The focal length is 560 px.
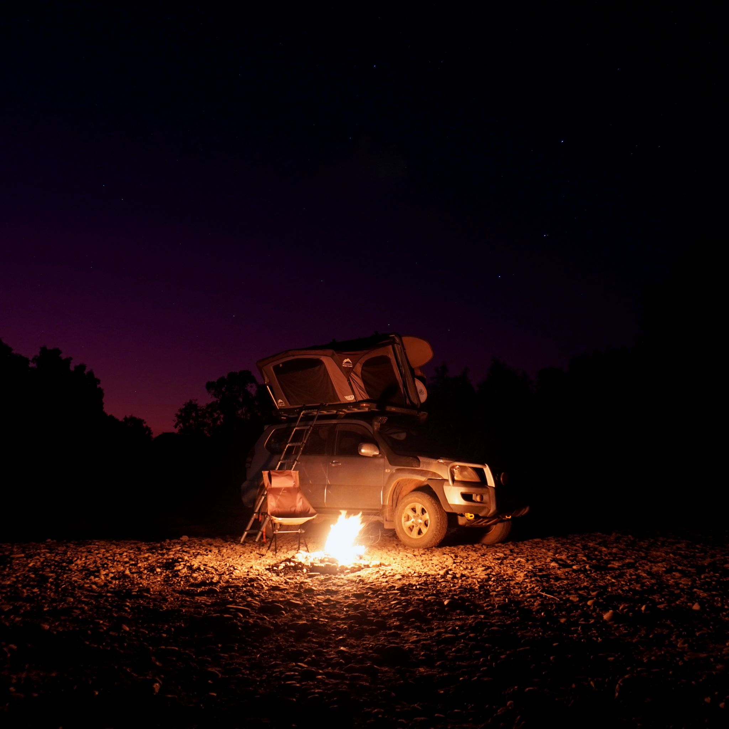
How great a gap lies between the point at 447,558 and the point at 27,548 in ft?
16.9

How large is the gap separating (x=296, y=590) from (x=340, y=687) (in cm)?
218

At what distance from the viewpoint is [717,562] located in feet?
20.3

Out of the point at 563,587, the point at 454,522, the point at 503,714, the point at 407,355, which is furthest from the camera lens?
the point at 407,355

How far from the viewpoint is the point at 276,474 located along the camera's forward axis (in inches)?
304

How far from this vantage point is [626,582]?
539 centimetres

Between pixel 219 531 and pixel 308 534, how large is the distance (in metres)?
1.97

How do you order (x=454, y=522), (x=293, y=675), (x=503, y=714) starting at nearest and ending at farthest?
1. (x=503, y=714)
2. (x=293, y=675)
3. (x=454, y=522)

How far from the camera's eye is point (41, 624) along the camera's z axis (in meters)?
3.89

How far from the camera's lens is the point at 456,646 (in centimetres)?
374

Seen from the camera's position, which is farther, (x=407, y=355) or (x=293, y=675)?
(x=407, y=355)

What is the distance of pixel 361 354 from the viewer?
8539 millimetres

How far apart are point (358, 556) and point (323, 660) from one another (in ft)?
10.5

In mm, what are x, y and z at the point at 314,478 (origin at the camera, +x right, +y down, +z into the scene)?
(-747, 1687, 8328)

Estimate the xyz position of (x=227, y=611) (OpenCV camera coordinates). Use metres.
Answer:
(-1.09, 1.97, 4.50)

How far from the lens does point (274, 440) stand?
9109 millimetres

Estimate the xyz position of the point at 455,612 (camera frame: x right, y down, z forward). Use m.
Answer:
(0.73, 1.99, 4.52)

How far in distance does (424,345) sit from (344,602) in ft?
16.4

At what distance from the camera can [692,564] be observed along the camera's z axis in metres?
6.15

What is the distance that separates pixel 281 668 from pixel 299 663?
5.4 inches

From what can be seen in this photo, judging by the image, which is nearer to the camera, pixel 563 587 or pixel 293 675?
pixel 293 675

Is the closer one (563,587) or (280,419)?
(563,587)

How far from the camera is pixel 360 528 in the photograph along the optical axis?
7.54 m
